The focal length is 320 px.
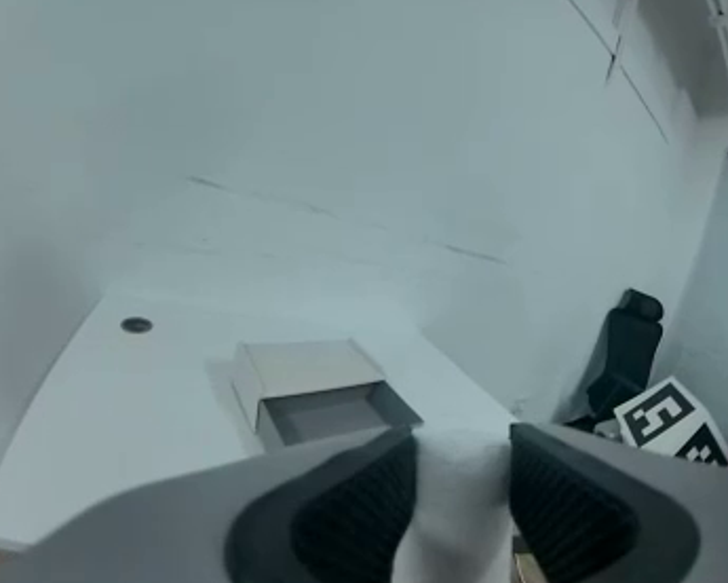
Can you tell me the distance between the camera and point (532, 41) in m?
0.762

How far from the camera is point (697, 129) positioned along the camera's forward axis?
130.4 cm

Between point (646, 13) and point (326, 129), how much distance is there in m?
1.769

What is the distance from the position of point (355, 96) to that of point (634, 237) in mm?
1711

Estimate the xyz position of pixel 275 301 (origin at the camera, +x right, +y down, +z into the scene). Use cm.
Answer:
(-22.3, 2.4, 82.3)

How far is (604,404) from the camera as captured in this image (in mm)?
1390

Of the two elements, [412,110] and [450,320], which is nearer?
[412,110]

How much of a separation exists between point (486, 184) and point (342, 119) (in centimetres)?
48.7

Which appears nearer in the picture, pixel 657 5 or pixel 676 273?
pixel 657 5

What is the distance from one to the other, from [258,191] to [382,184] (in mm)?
305

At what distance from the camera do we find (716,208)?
1224 millimetres

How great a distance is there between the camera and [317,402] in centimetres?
53.3

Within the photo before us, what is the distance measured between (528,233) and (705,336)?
5.381 ft

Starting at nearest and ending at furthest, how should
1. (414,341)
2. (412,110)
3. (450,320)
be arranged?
(412,110) < (414,341) < (450,320)

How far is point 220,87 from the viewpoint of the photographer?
606 mm

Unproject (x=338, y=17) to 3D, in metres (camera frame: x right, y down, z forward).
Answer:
(-0.098, -0.622, 0.611)

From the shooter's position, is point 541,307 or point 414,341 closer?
point 414,341

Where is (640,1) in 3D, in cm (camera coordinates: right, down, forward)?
(122.6, -146.4, 79.5)

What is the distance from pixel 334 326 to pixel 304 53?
679 mm

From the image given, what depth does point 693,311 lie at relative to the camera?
1355 mm

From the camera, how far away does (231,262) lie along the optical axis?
0.752 meters

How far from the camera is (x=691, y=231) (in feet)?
4.551

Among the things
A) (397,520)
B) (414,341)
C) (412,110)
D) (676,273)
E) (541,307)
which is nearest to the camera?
(397,520)
